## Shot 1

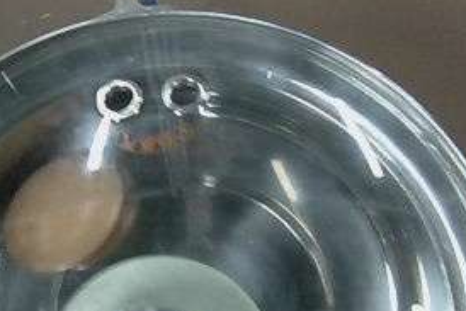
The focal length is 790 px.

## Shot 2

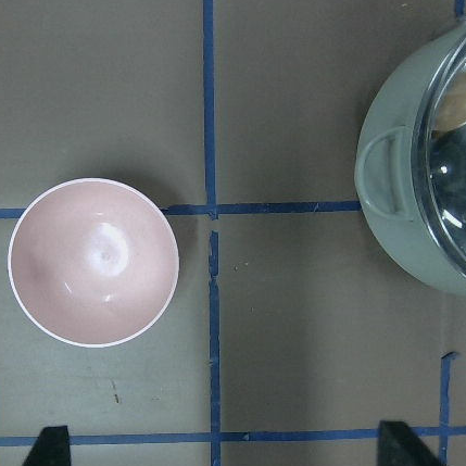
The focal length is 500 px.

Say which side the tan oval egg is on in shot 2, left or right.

Right

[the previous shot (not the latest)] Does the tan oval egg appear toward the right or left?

Left

